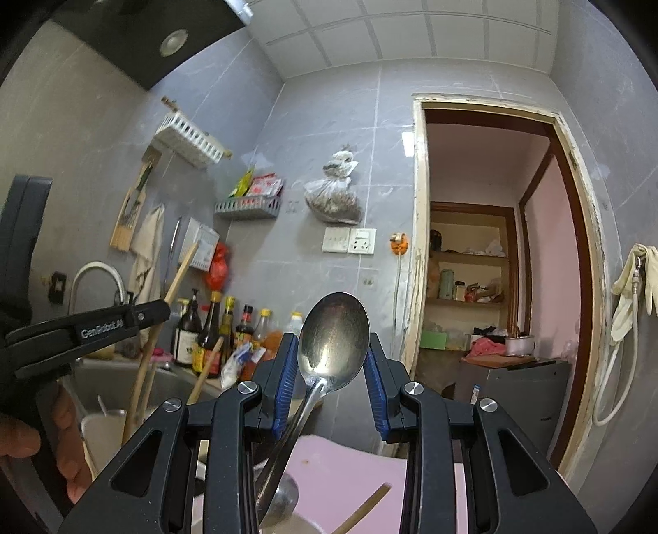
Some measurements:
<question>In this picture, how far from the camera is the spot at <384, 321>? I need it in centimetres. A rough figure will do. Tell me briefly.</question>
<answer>About 72 centimetres.</answer>
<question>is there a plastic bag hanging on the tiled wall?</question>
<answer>yes, a clear plastic bag with something in it is hanging on the wall.</answer>
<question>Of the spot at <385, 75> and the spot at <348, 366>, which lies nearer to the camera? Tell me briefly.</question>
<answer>The spot at <348, 366> is the nearer one.</answer>
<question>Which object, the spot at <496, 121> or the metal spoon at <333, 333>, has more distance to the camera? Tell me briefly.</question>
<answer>That's the spot at <496, 121>.</answer>
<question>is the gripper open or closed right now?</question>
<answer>it's open, with a clear gap between its two fingertips.</answer>
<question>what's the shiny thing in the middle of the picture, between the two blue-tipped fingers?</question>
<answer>it's a metal spoon.</answer>
